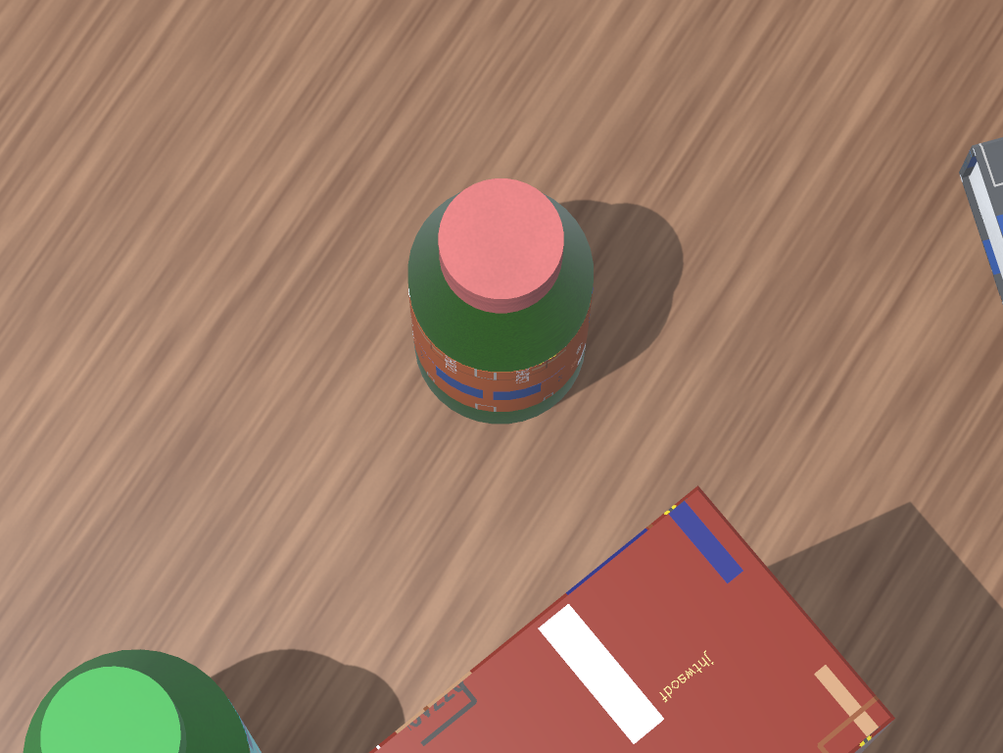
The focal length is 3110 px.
- Estimate how far from the lens the bottle at column 500, row 301 is. (Unit: cm)
- approx. 73.9 cm
- Quick one: the spot at pixel column 211, row 685 nearer the lens than the spot at pixel column 911, row 638?
- yes
- Depth reading at the spot at pixel column 958, row 0 in cm?
- approx. 86.0 cm
